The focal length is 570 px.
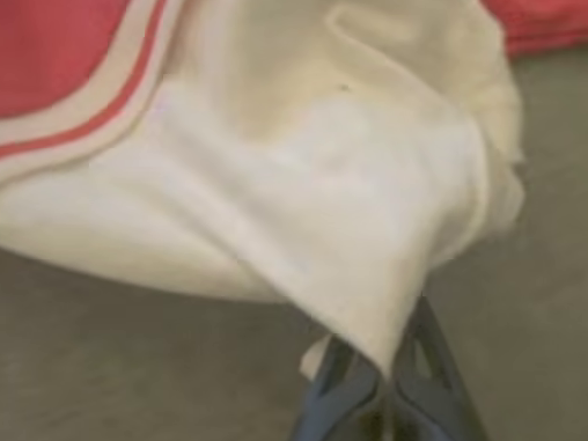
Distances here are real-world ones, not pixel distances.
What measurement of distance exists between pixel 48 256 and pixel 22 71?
44 mm

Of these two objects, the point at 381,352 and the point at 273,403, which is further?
the point at 273,403

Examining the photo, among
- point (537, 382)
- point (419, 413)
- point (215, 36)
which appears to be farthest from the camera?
point (537, 382)

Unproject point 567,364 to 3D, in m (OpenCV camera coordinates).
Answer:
(0.073, 0.038, 0.140)

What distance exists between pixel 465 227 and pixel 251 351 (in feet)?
0.179

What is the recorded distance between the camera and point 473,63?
0.116 m

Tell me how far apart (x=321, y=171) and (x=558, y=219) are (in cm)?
8.7

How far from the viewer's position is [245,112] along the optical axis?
113 millimetres

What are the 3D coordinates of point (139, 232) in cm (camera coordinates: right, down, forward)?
(-2.7, 0.2, 10.6)

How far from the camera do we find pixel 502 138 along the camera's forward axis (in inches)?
4.35

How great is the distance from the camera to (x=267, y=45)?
11.5cm

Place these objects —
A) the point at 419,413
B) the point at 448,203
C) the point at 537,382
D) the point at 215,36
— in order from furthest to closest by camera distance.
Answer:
the point at 537,382, the point at 215,36, the point at 448,203, the point at 419,413

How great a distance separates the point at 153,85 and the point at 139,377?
59mm

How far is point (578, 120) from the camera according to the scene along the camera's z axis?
169 mm

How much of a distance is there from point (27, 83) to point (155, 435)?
0.077m

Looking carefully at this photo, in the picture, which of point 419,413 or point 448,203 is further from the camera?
point 448,203

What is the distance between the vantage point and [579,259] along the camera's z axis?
0.495ft

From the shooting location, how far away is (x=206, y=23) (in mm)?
117

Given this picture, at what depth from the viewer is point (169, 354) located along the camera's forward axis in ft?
0.394

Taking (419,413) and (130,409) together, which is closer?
(419,413)

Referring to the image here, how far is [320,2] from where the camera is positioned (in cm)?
11.6

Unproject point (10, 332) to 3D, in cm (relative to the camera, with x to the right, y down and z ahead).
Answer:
(-5.4, 2.2, 11.7)

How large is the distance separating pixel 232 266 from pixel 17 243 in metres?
0.040
